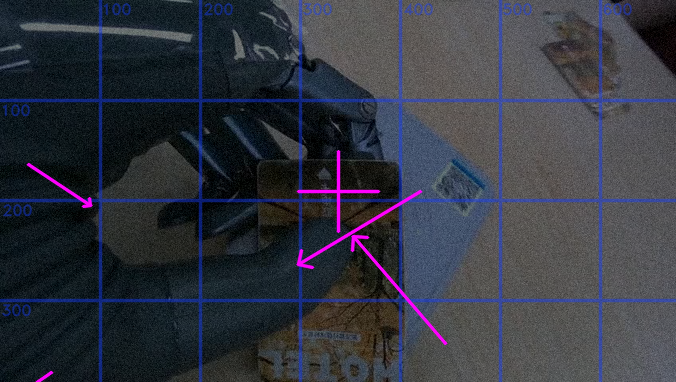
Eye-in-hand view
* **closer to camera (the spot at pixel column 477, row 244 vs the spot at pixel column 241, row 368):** spot at pixel column 241, row 368
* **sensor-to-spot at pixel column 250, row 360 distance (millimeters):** 136
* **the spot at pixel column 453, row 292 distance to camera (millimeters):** 168
